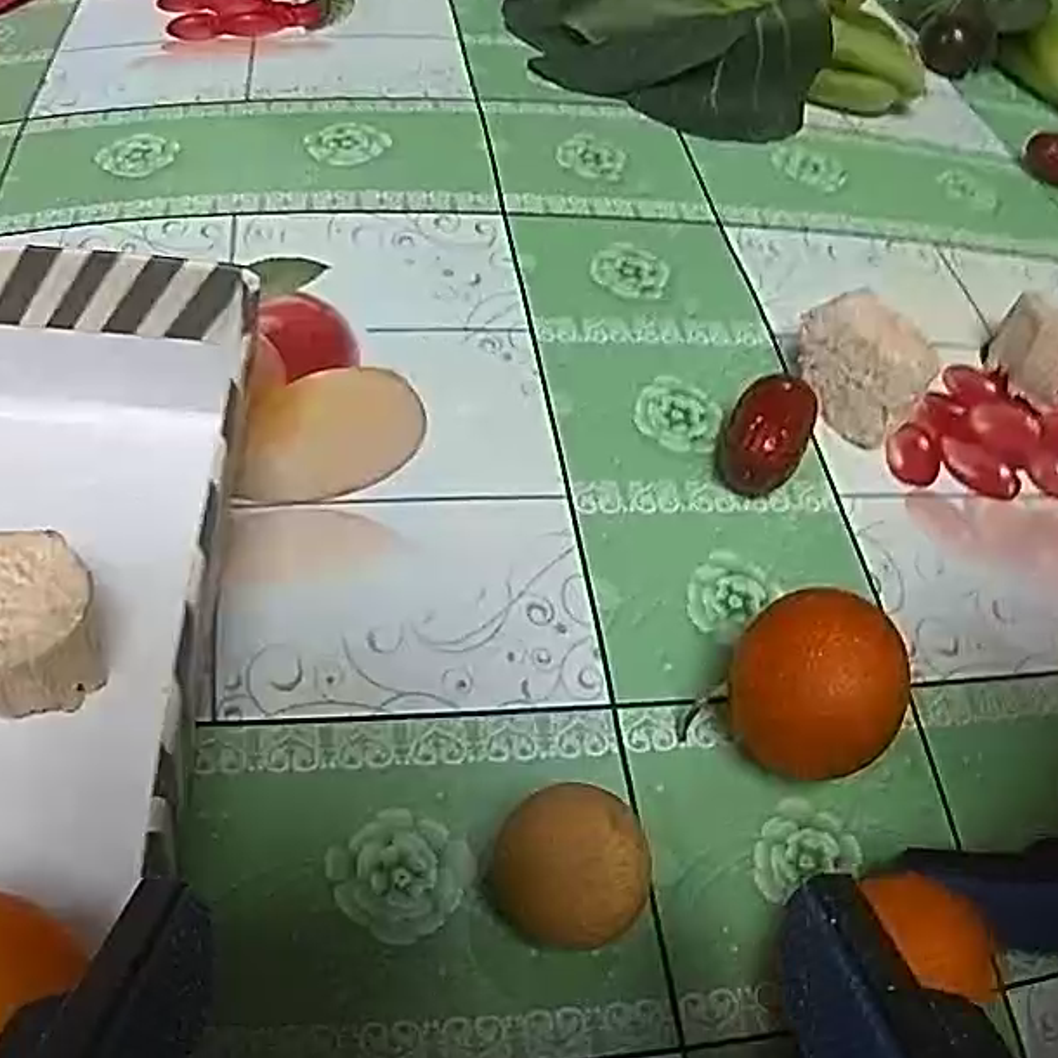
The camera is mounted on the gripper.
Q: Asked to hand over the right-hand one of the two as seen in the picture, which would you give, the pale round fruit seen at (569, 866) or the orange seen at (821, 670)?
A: the orange
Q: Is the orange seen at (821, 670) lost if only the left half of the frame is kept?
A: yes
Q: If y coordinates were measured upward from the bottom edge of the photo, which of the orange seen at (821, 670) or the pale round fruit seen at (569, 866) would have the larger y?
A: the orange
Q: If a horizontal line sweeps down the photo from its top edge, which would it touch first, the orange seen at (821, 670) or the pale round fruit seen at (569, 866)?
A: the orange
